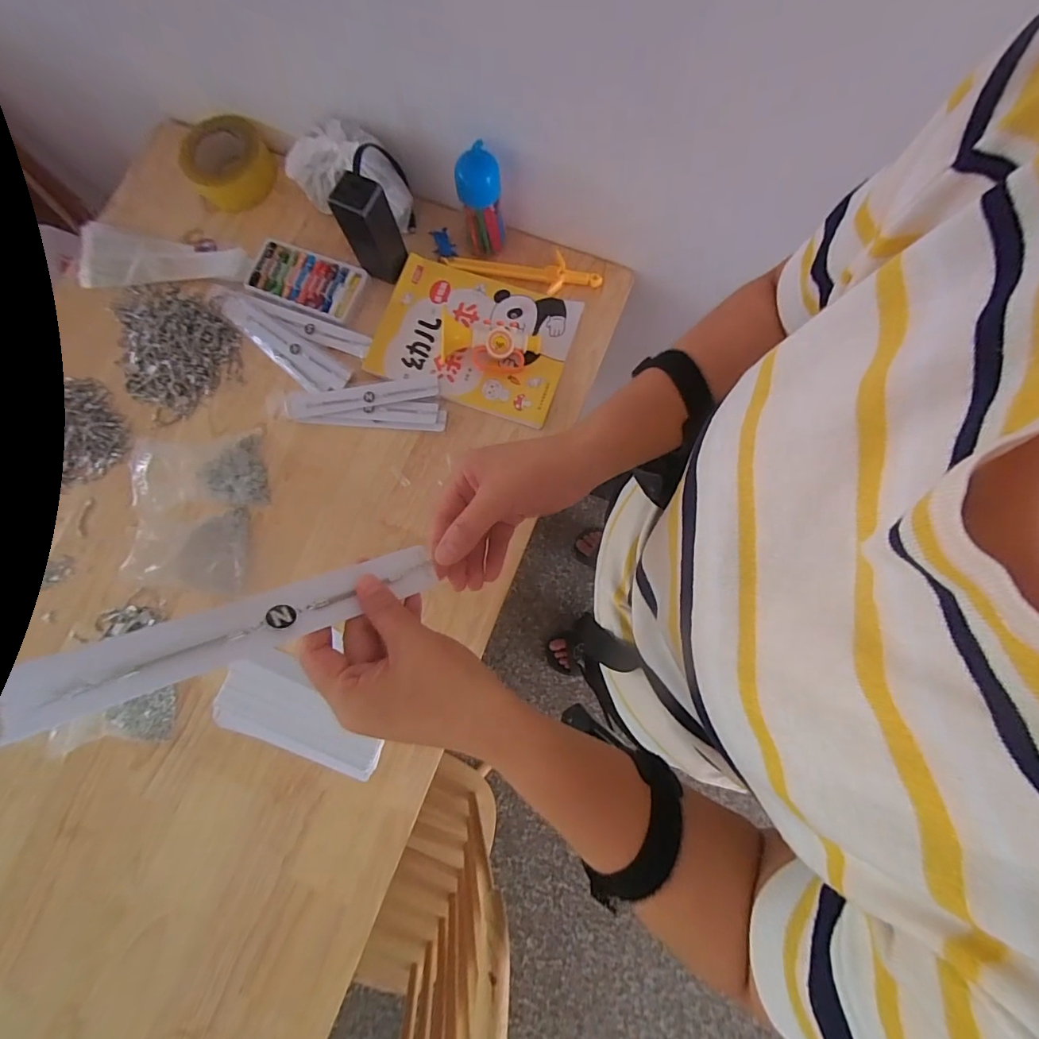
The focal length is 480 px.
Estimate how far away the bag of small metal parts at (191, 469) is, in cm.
60.8
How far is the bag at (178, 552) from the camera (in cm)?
59.2
